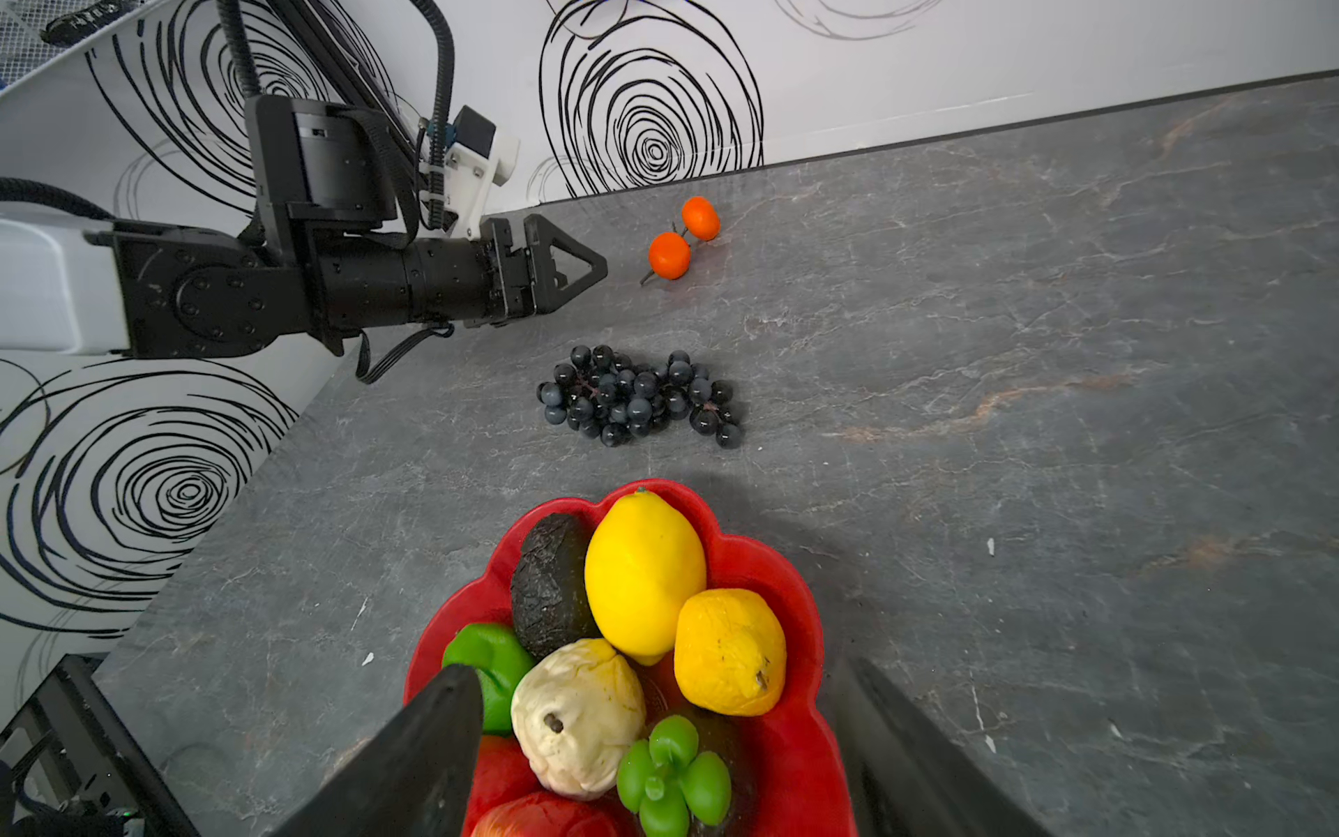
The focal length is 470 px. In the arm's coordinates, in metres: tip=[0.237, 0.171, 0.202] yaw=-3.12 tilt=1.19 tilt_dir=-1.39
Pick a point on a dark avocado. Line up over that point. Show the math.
Dark avocado: at (551, 608)
Going straight down, the gripper lands at: (794, 768)
Offset right in the image ≈ -0.119 m
Offset up in the image ≈ 0.072 m
Image right, in the arm's axes = (cos(yaw), sin(yaw)) = (cos(-3.12), sin(-3.12)) = (-1.000, -0.022)
Image up, in the arm's axes = (-sin(yaw), cos(yaw)) = (0.022, -1.000)
Move = offset right * image right + offset up * image up = -0.119 * (-1.000, -0.022) + 0.072 * (0.022, -1.000) = (0.121, -0.069) m
Goal = tip + move = (0.237, 0.171) + (0.121, -0.069) = (0.358, 0.102) m
Length of the move = sqrt(0.121^2 + (-0.069)^2) = 0.139 m
Lined up before the move (within 0.02 m)? 0.139 >= 0.02, so no
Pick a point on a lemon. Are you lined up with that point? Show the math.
Lemon: at (644, 553)
Going straight down, the gripper lands at: (794, 768)
Offset right in the image ≈ -0.055 m
Offset up in the image ≈ 0.086 m
Image right, in the arm's axes = (cos(yaw), sin(yaw)) = (cos(-3.12), sin(-3.12)) = (-1.000, -0.022)
Image up, in the arm's axes = (-sin(yaw), cos(yaw)) = (0.022, -1.000)
Move = offset right * image right + offset up * image up = -0.055 * (-1.000, -0.022) + 0.086 * (0.022, -1.000) = (0.057, -0.085) m
Goal = tip + move = (0.237, 0.171) + (0.057, -0.085) = (0.294, 0.086) m
Length of the move = sqrt(0.057^2 + (-0.085)^2) = 0.102 m
Lined up (within 0.02 m)? 0.102 >= 0.02, so no
